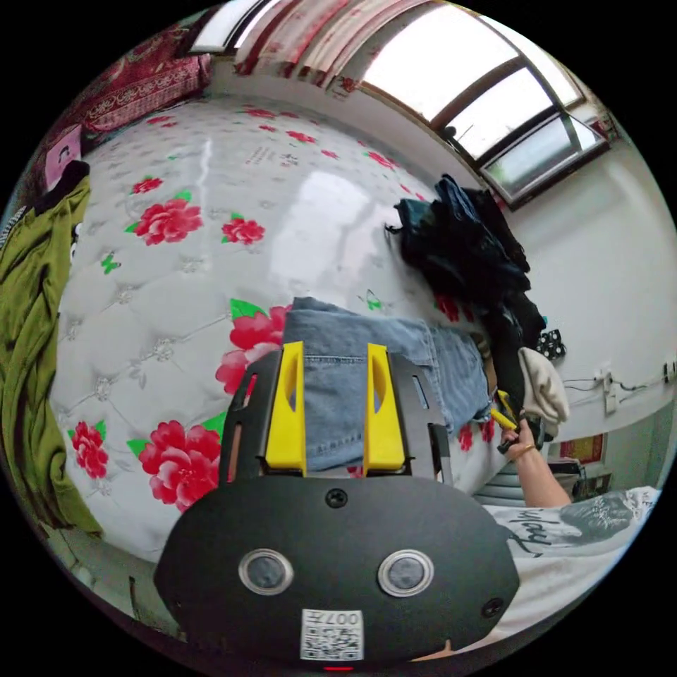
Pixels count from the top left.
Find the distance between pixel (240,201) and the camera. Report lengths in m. roughly 0.381 m
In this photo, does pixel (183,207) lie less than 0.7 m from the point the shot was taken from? yes
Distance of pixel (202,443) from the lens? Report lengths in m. roughly 0.223 m
